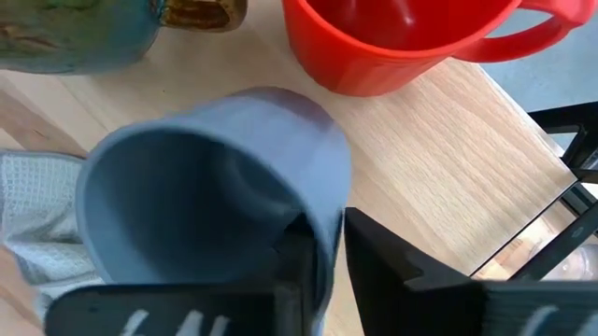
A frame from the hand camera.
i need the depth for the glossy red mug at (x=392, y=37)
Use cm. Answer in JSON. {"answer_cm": 17.9}
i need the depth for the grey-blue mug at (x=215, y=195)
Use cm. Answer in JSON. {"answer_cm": 15.5}
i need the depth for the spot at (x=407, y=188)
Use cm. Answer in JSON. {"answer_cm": 18.7}
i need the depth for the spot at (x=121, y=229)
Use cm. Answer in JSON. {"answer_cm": 10.7}
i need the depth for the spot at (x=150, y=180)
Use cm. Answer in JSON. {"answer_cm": 11.8}
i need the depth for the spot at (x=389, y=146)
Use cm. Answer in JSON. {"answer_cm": 18.5}
